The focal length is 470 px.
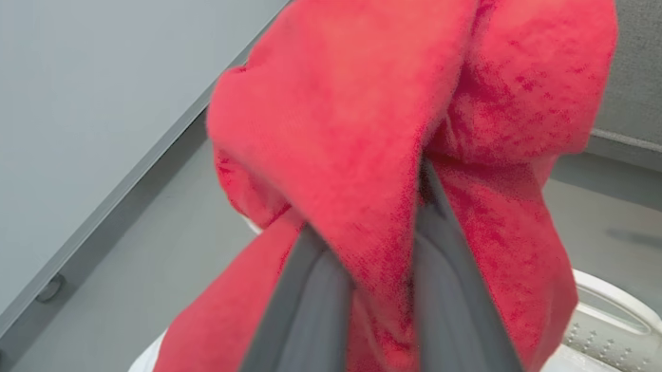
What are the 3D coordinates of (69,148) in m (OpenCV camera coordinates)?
(-0.290, -0.043, 0.530)

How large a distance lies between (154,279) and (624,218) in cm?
55.0

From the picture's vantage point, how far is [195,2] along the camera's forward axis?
58.3 centimetres

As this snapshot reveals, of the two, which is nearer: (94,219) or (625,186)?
(625,186)

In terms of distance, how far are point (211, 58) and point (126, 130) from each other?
150mm

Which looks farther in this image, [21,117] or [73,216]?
[73,216]

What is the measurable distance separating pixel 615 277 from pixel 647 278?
29 millimetres

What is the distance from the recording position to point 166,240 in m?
0.626

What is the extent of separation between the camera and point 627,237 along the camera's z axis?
1.521 feet

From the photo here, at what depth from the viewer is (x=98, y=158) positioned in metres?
0.562

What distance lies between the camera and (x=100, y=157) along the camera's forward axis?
0.563 meters

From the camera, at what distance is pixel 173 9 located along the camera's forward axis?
56.1cm

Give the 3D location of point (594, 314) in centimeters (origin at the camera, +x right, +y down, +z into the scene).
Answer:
(18.3, 9.0, 31.8)

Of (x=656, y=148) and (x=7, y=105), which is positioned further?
(x=7, y=105)

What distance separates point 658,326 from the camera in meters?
0.289

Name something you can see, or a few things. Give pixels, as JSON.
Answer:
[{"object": "red garment", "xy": [415, 72]}]

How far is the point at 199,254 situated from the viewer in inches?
23.64

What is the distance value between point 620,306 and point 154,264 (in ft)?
1.696
